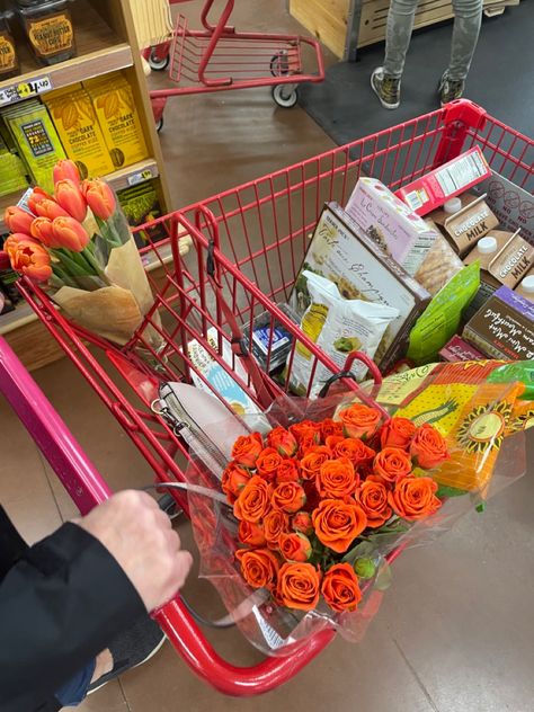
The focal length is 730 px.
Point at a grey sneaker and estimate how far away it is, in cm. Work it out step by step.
Position in the image: (385, 88)
Endpoints: (376, 68), (395, 108)
Apparent size = √((395 - 376)² + (108 - 68)²) = 44 px
Real size ≈ 14.5 cm
Distance = focal length × real size / apparent size = 730 × 14.5 / 44 = 240.6 cm
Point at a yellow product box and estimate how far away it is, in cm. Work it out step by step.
Position in the image: (80, 131)
Endpoints: (61, 89), (100, 175)
Apparent size = √((100 - 61)² + (175 - 89)²) = 94 px
Real size ≈ 19.8 cm
Distance = focal length × real size / apparent size = 730 × 19.8 / 94 = 153.8 cm
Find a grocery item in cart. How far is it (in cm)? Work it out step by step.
Position in the image: (362, 278)
Endpoints: (317, 225), (409, 331)
Apparent size = √((409 - 317)² + (331 - 225)²) = 140 px
Real size ≈ 22.7 cm
Distance = focal length × real size / apparent size = 730 × 22.7 / 140 = 118.4 cm
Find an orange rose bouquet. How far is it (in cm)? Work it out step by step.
Position in the image: (328, 503)
Endpoints: (242, 572), (429, 426)
Apparent size = √((429 - 242)² + (572 - 426)²) = 237 px
Real size ≈ 25.8 cm
Distance = focal length × real size / apparent size = 730 × 25.8 / 237 = 79.5 cm
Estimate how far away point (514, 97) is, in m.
2.426
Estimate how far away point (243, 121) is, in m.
2.381
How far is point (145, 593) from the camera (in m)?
0.773
